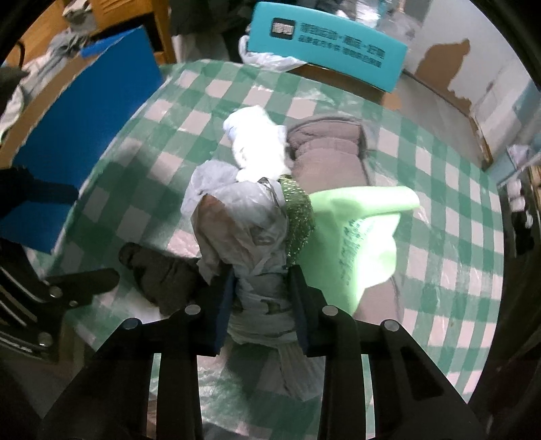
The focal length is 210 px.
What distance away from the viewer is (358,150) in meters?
0.162

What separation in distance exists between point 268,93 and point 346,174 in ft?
0.528

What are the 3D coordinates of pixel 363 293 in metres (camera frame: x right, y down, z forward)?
(0.082, 0.060, 0.146)

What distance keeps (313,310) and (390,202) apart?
4.04 inches

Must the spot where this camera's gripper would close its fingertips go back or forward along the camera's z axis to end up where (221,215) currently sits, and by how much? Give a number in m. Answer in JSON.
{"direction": "back", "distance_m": 0.021}

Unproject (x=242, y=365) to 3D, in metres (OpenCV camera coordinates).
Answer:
(-0.016, 0.117, 0.137)

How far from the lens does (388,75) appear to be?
31.0 cm

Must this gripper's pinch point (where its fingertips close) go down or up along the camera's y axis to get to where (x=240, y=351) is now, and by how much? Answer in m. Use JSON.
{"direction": "down", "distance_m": 0.070}

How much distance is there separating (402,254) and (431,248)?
0.162 feet

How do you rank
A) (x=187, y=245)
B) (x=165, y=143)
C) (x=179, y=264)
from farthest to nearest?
(x=165, y=143)
(x=187, y=245)
(x=179, y=264)

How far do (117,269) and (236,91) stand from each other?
0.827ft

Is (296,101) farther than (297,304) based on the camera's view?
Yes

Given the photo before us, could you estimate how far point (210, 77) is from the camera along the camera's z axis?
242 millimetres

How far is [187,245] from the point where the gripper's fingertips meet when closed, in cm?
8.7

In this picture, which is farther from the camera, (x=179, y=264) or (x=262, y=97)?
(x=262, y=97)

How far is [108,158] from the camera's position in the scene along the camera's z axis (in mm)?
196

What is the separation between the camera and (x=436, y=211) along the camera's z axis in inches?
7.60

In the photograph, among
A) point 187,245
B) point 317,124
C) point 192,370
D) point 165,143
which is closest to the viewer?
point 192,370

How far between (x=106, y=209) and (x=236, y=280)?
172 millimetres

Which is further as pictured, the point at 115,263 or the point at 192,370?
the point at 115,263

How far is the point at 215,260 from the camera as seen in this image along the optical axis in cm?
10.9

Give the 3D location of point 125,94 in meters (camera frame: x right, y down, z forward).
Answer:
(-0.181, -0.166, 0.197)

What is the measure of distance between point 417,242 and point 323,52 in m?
0.406

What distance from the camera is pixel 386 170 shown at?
0.209m

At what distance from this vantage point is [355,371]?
44 mm

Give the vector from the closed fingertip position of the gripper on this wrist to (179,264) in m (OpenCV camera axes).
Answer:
(-0.059, -0.005, 0.006)

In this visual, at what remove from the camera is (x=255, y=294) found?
0.350ft
